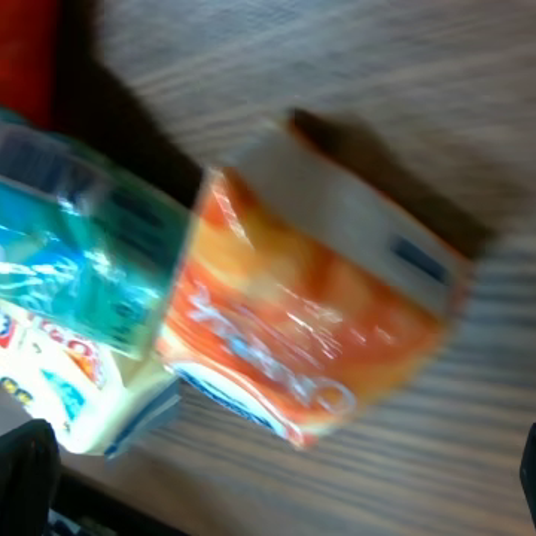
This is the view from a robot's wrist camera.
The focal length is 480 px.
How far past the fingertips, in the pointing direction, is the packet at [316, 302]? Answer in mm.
~5mm

